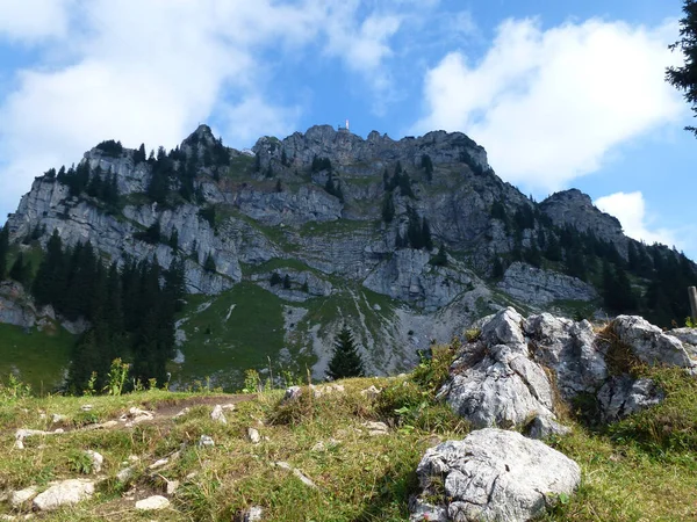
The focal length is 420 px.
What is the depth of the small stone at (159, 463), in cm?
724.6
